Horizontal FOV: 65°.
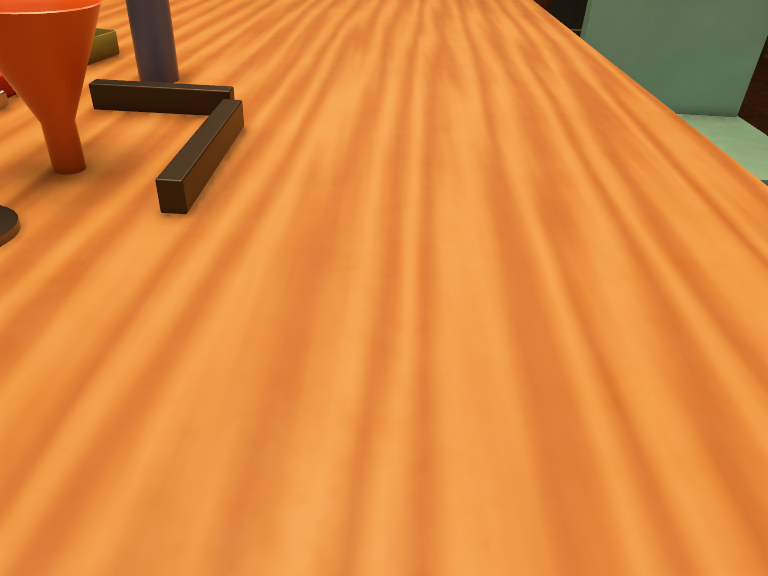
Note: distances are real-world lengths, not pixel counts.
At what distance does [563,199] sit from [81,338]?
41.0 centimetres

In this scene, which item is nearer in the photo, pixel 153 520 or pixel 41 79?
pixel 153 520

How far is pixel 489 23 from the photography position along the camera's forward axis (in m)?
1.295

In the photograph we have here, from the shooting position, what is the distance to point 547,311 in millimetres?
397

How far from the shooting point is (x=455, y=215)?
50.9 cm

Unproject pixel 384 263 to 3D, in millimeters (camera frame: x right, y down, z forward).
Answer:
(0, -18, 437)

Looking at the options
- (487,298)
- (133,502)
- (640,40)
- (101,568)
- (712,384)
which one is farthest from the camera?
(640,40)

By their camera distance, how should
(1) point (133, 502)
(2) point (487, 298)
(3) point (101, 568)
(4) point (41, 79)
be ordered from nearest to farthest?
(3) point (101, 568), (1) point (133, 502), (2) point (487, 298), (4) point (41, 79)

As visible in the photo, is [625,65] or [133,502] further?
[625,65]

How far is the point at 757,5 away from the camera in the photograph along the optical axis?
1.546m

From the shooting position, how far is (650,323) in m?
0.391

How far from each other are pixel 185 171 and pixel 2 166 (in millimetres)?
199

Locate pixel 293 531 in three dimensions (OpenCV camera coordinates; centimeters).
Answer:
(-3.8, 10.3, 25.2)

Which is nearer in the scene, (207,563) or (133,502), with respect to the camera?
(207,563)

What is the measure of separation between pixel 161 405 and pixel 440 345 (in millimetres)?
160

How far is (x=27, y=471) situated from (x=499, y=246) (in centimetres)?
34.0

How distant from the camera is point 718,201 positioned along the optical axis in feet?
1.840

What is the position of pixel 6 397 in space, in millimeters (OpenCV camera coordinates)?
(-195, 56, 308)

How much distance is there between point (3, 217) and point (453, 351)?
355mm

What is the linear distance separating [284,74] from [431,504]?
2.422 feet

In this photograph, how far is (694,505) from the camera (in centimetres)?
27.3

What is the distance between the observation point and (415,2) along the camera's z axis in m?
1.493

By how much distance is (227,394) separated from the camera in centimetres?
31.8
